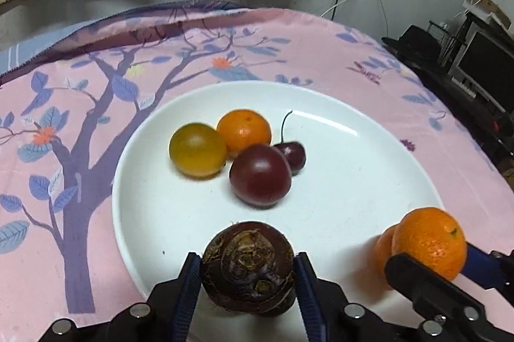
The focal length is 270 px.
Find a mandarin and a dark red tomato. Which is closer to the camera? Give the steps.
Mandarin: at (430, 241), depth ≈ 10.1 cm
Dark red tomato: at (260, 174), depth ≈ 16.7 cm
Comparison: 10.1 < 16.7
Answer: mandarin
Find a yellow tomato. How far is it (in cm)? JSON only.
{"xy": [198, 149], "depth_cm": 17.5}
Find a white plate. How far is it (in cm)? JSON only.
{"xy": [360, 178], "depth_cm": 23.0}
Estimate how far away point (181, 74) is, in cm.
28.8
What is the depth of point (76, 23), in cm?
65.0
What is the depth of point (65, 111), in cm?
22.6
